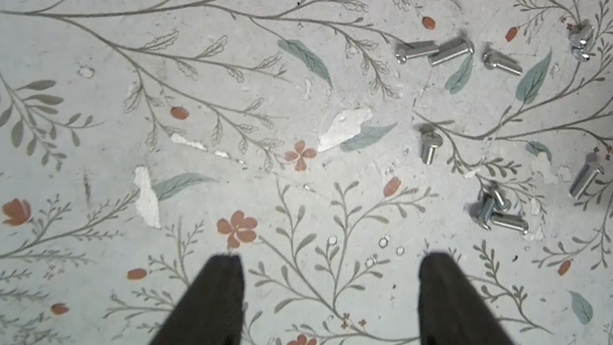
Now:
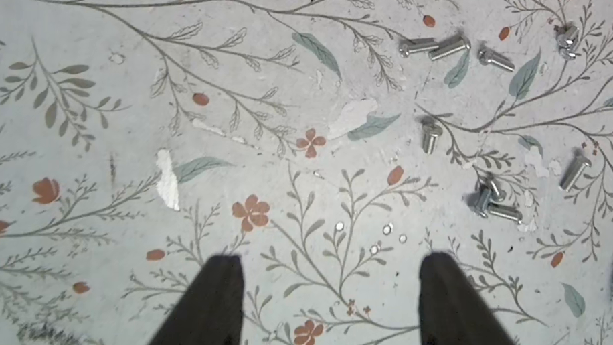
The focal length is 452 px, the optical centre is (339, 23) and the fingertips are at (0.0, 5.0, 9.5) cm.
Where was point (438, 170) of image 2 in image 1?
[438, 180]
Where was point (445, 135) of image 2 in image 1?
[446, 143]
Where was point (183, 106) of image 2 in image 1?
[160, 121]
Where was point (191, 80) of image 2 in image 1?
[168, 93]
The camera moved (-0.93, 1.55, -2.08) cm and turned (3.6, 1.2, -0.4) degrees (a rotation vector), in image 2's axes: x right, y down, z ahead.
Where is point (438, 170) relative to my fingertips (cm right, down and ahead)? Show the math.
In image 1: (438, 180)
Lens distortion: small
Without the rotation = (438, 180) rotated by (-3.6, -1.2, 0.4) degrees = (429, 212)
Parallax in y = 212 - 170 = 42 px
Pixels from centre = 212 - 23 = 189 px
Depth = (focal length × move down - pixels from centre × move ahead) / parallax = (452 × 1.55 - 189 × (-2.08)) / 42 = (700.6 - (-393.12)) / 42 = 1093.72 / 42 = 26.0 cm
Right of the camera ≈ 5.7 cm
Down from the camera ≈ 7.9 cm
Offset = (right, down, depth) - fingertips = (5.7, 7.9, 26.0) - (0.0, 5.0, 9.5) = (5.7, 2.9, 16.5) cm
If I closed now, would that point be between the fingertips? no
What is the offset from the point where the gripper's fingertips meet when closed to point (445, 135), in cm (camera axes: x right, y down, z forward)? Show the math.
In image 1: (446, 143)
Lens distortion: small
Without the rotation = (446, 143) rotated by (-3.6, -1.2, 0.4) degrees = (437, 174)
Parallax in y = 174 - 135 = 39 px
Pixels from centre = 174 - 23 = 151 px
Depth = (focal length × move down - pixels from centre × move ahead) / parallax = (452 × 1.55 - 151 × (-2.08)) / 39 = (700.6 - (-314.08)) / 39 = 1014.68 / 39 = 26.0 cm
Right of the camera ≈ 6.2 cm
Down from the camera ≈ 6.1 cm
Offset = (right, down, depth) - fingertips = (6.2, 6.1, 26.0) - (0.0, 5.0, 9.5) = (6.2, 1.1, 16.5) cm
If I closed now, would that point be between the fingertips? no
